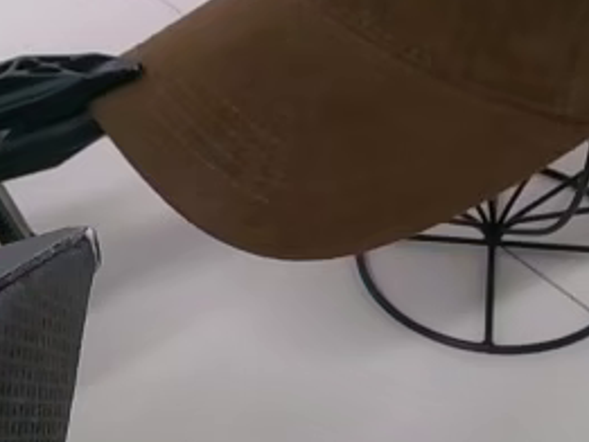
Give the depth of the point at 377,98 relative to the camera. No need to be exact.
28 centimetres

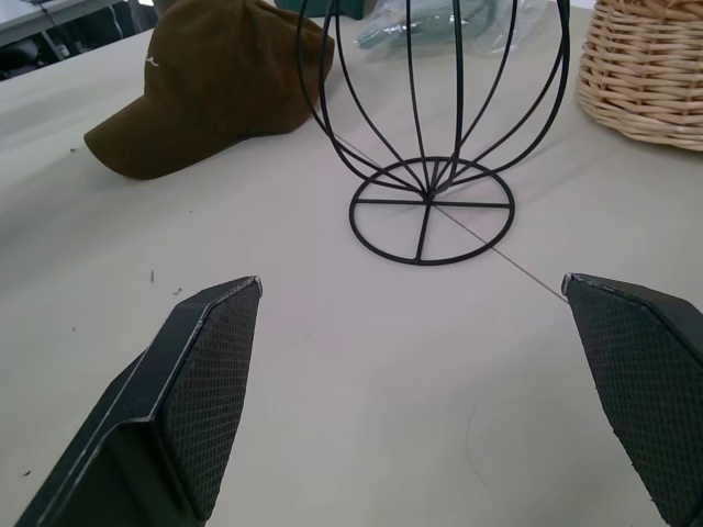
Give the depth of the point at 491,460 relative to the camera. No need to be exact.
18 centimetres

